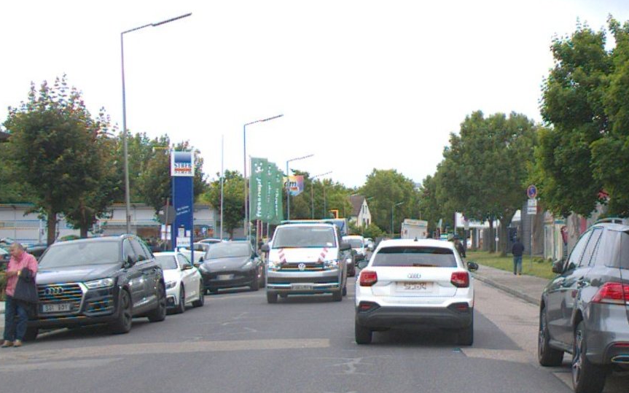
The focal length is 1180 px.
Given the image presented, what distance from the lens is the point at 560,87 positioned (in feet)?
136

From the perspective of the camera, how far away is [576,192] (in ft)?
139

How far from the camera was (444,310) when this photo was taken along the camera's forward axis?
16489mm

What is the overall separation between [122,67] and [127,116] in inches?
62.1

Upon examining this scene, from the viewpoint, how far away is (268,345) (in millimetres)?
17628

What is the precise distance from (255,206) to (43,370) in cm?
6458

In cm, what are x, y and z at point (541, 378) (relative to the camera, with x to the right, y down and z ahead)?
(256, 197, 1313)

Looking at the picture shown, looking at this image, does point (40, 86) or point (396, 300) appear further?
point (40, 86)

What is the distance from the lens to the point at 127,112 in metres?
41.1

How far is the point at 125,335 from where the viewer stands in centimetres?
2063

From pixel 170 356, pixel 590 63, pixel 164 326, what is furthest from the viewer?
pixel 590 63

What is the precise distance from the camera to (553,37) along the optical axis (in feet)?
142

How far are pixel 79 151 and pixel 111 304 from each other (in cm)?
1891

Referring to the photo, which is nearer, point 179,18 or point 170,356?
point 170,356

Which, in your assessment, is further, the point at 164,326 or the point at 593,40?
the point at 593,40

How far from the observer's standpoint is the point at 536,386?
12.4 meters

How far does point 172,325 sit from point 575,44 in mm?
25029

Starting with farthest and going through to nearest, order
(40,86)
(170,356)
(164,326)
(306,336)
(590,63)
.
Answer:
(590,63)
(40,86)
(164,326)
(306,336)
(170,356)

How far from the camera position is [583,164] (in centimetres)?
4077

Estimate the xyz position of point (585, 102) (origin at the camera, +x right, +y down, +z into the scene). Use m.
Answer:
(9.59, -3.21, 41.11)

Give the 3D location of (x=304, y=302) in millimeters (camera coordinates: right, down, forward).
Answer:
(-238, 2485, 28928)

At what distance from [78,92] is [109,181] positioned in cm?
1006

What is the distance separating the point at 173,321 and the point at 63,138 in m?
16.1
